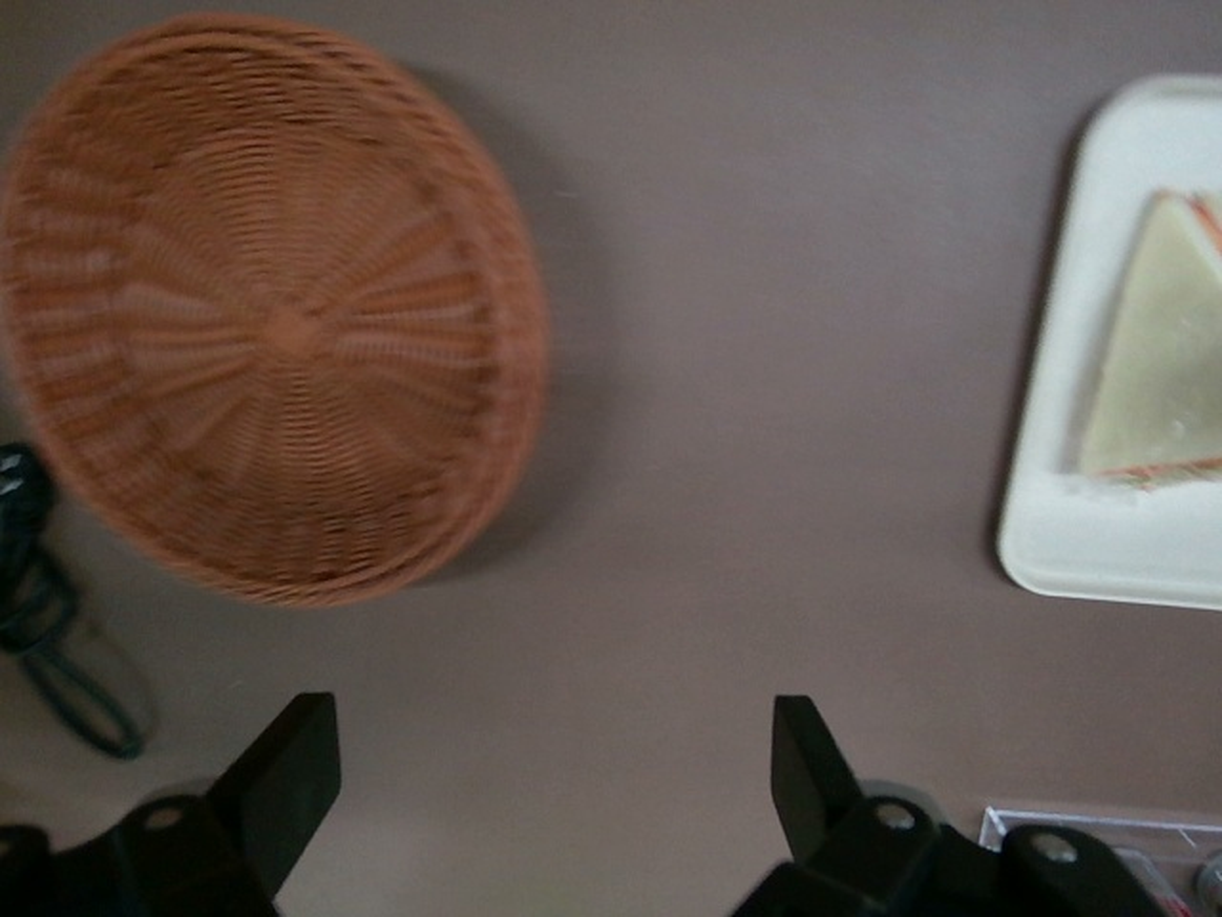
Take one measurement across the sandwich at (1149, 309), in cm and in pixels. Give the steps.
Physical size ≈ 14.9 cm
Opposite edges: (1149, 205), (1149, 488)
Size in the image = 488 - 205 = 283 px
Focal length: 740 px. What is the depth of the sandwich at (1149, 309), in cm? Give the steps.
Depth = focal length * physical size / size in the image = 740 * 14.9 / 283 = 39.0 cm
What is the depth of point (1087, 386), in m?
0.393
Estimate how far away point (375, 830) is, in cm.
51.9
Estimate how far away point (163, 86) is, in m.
0.357
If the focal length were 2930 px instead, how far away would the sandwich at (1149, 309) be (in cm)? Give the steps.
Depth = focal length * physical size / size in the image = 2930 * 14.9 / 283 = 154.3 cm
